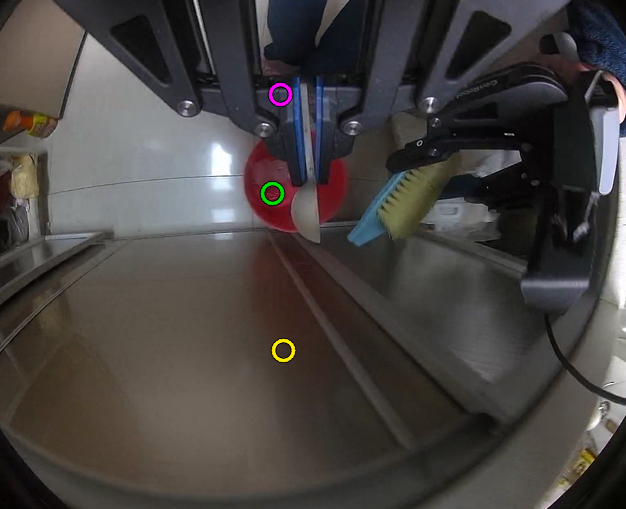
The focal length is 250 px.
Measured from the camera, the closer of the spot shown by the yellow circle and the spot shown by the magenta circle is the spot shown by the magenta circle.
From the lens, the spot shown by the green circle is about 24 inches away.
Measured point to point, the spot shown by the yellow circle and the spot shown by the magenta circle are 7 inches apart.
